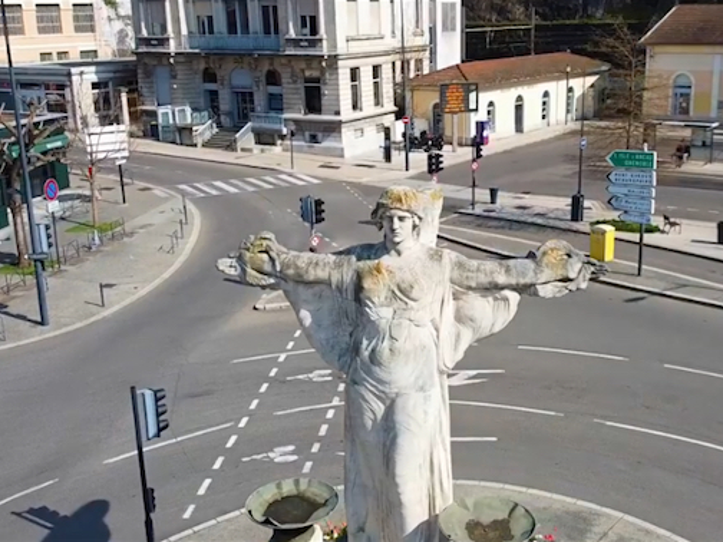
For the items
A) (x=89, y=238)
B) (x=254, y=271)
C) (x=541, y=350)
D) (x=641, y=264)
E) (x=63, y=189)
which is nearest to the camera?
(x=254, y=271)

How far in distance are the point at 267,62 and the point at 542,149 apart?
54.8 ft

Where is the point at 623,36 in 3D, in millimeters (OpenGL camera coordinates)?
(10857, 9727, -39169)

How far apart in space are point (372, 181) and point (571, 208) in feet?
40.6

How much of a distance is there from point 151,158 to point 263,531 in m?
42.1

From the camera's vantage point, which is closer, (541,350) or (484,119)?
(541,350)

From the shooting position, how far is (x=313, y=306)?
342 inches

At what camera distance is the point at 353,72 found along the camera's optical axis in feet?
177

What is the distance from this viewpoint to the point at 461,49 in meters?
71.7

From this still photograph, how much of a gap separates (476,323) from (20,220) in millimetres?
25343

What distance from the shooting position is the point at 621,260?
30481mm

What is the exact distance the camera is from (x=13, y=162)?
30.4 metres

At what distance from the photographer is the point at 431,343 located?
27.2 feet

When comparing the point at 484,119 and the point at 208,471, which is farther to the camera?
the point at 484,119

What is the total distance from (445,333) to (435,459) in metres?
1.13

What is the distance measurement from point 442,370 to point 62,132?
123ft

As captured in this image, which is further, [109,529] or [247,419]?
[247,419]

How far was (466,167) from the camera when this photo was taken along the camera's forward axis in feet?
161

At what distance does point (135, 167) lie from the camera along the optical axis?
5119 centimetres

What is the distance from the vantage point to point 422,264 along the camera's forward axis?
828 cm

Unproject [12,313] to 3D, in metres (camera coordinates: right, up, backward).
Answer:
(-9.84, -1.19, -26.95)

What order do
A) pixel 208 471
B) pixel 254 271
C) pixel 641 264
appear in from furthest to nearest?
pixel 641 264 → pixel 208 471 → pixel 254 271

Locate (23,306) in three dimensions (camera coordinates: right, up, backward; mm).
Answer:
(-9737, -1013, -27572)
